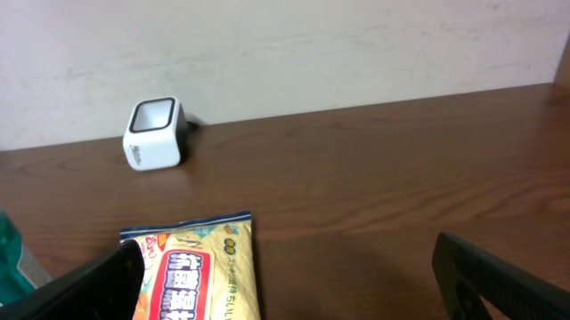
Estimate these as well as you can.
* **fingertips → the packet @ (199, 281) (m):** 0.167
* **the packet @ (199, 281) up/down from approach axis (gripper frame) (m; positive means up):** -0.117
